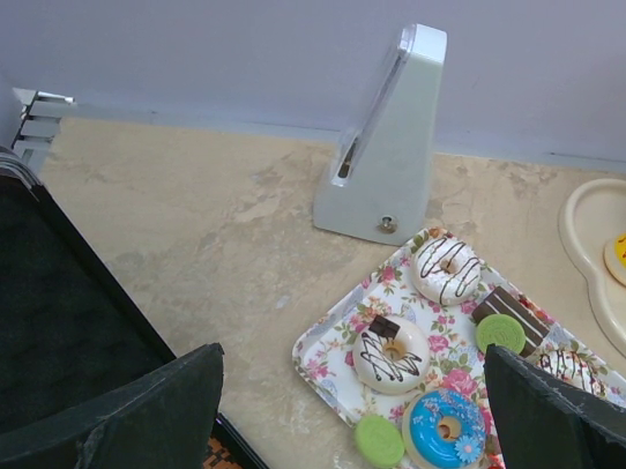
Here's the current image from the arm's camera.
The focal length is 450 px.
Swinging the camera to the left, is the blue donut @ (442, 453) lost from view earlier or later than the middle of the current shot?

Earlier.

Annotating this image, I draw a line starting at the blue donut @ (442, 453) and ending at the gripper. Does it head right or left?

Left.

